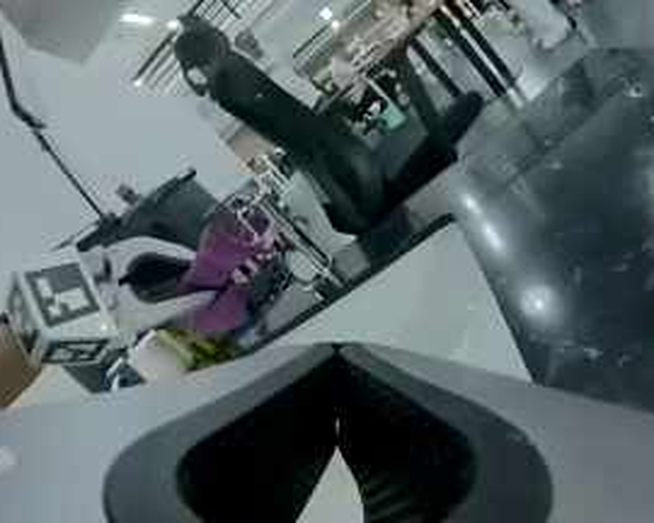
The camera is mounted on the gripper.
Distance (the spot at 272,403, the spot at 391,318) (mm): 297
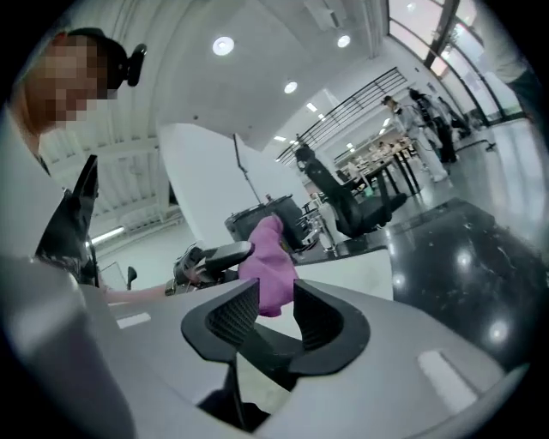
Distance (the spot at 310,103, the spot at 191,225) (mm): 6510
